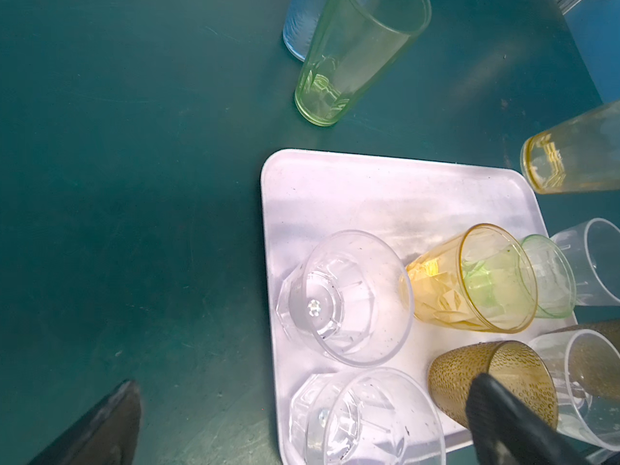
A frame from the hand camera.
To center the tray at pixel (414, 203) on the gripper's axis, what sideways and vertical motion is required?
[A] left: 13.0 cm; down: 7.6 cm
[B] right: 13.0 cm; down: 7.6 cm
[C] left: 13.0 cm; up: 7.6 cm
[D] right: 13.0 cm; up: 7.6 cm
B
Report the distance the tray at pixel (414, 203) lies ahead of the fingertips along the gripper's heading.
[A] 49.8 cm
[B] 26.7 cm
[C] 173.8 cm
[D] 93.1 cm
B
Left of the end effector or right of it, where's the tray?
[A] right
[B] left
A
